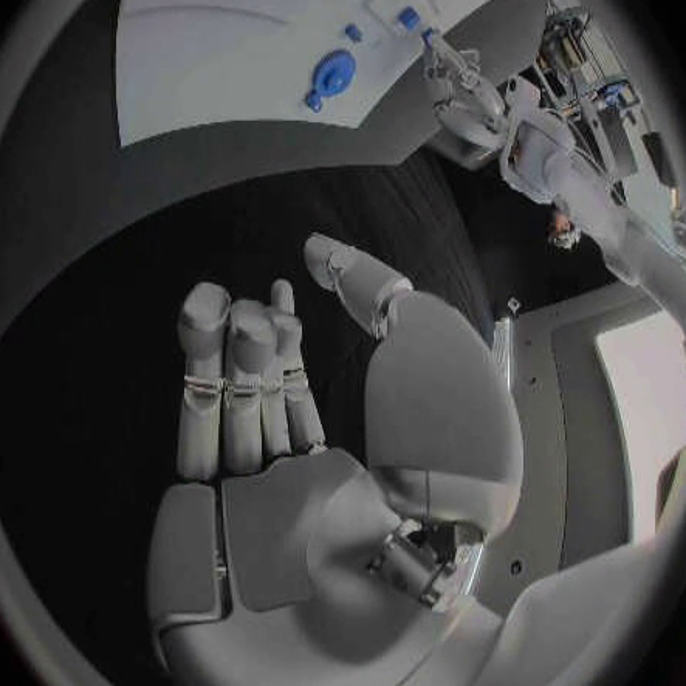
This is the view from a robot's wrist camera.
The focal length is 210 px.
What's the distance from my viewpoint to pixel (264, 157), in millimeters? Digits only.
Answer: 255
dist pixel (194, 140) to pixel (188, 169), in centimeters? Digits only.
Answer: 4.0
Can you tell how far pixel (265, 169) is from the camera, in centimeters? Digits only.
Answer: 28.6
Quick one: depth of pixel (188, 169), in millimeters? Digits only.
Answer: 174
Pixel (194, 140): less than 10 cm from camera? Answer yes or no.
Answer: No
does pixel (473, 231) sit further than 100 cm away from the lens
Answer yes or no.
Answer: Yes
